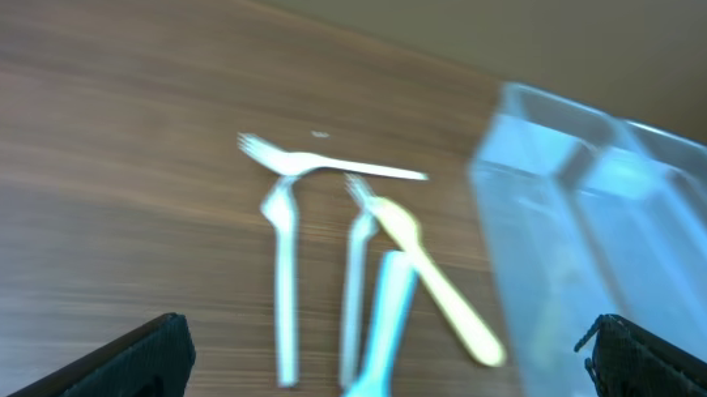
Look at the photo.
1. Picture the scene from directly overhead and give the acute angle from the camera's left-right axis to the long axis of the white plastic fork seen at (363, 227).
82 degrees
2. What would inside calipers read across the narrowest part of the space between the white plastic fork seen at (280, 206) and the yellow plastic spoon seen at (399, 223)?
4.9 cm
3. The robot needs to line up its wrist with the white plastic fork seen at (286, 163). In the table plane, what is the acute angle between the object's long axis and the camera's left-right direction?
1 degree
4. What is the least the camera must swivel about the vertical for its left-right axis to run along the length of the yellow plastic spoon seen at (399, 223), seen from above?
58 degrees
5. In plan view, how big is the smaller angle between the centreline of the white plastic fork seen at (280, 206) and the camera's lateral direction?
80 degrees
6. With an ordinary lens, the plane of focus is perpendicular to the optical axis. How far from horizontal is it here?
47 degrees
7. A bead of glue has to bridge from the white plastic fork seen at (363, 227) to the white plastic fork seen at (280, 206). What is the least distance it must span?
2.4 cm
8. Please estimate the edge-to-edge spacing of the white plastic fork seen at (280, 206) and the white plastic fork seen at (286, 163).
1.3 cm
